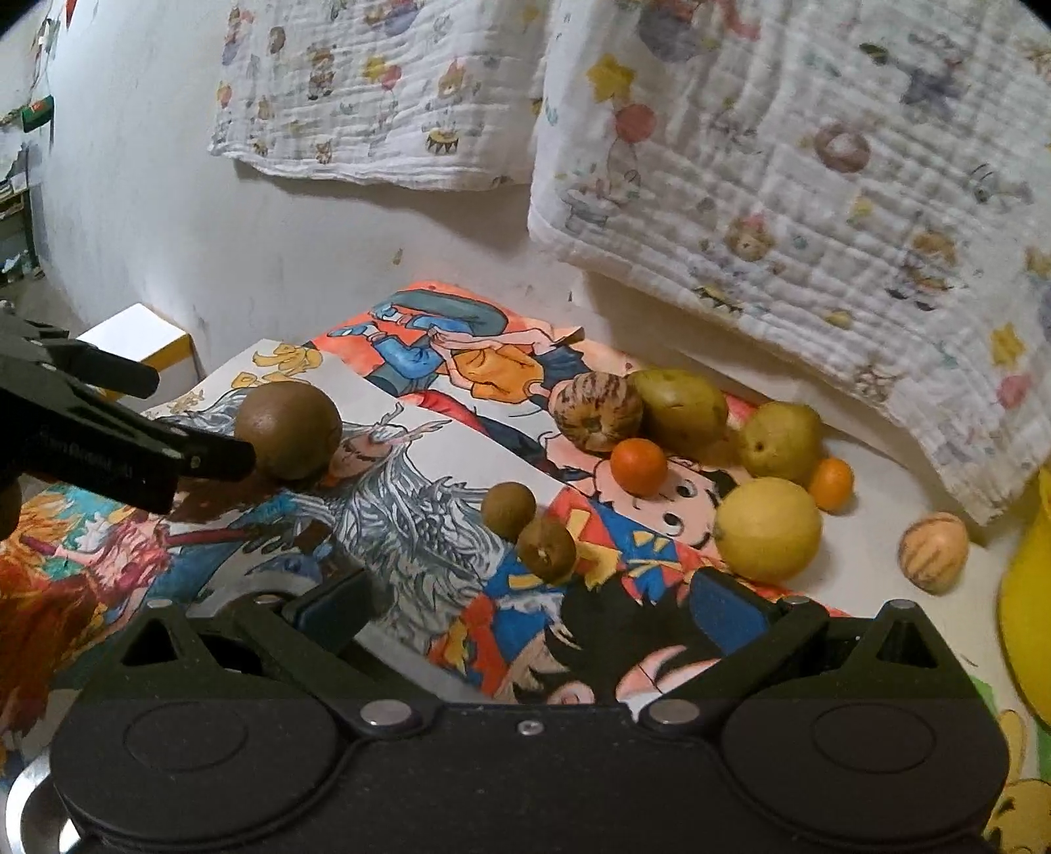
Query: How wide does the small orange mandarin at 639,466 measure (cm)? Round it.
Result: Something like 4 cm.
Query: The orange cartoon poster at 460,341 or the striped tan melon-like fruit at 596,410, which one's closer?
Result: Closer: the striped tan melon-like fruit
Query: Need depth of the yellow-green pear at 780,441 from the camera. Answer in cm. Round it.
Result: It's about 28 cm away.
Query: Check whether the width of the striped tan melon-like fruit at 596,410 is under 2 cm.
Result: No
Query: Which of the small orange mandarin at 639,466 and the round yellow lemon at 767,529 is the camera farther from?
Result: My answer is the small orange mandarin.
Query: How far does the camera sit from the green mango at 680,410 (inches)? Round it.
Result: Looks like 12 in.
